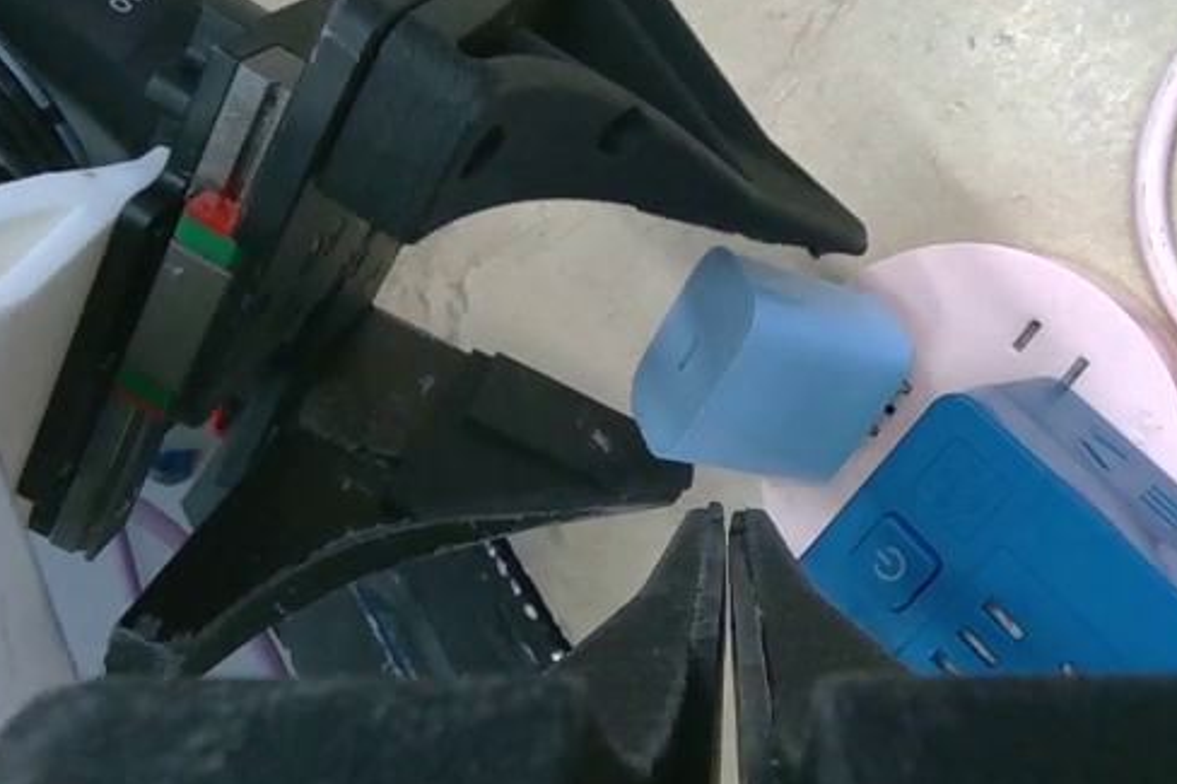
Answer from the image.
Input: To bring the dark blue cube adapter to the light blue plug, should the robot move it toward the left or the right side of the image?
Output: Left.
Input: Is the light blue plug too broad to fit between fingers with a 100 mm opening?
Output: No.
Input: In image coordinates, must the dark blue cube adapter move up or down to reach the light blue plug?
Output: Up.
